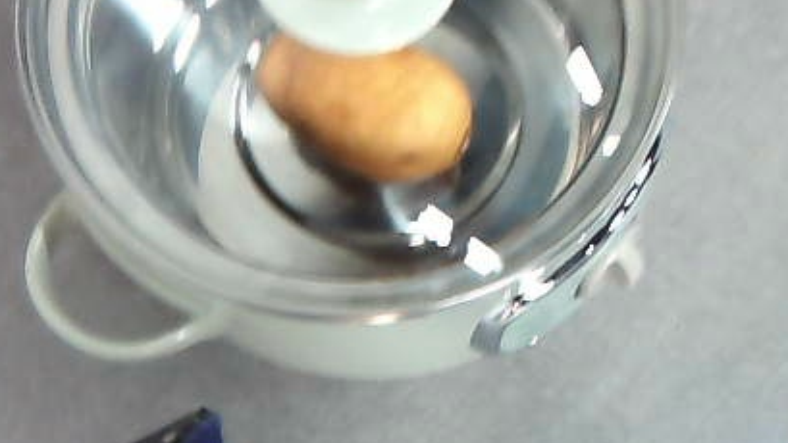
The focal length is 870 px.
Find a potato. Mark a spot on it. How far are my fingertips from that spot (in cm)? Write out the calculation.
Where the fingertips would meet: at (515, 432), depth ≈ 13.3 cm
Potato: at (388, 118), depth ≈ 34.5 cm
Forward = object depth - fingertip depth = 34.5 - 13.3 = 21.2 cm
Right of the fingertips ≈ -5.0 cm
Down from the fingertips ≈ -8.1 cm
Distance = sqrt(forward^2 + right^2 + down^2) = sqrt(21.2^2 + (-5.0)^2 + (-8.1)^2) = 23.2 cm
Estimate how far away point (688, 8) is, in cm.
49.3
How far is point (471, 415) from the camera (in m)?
0.43
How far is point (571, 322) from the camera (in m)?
0.45
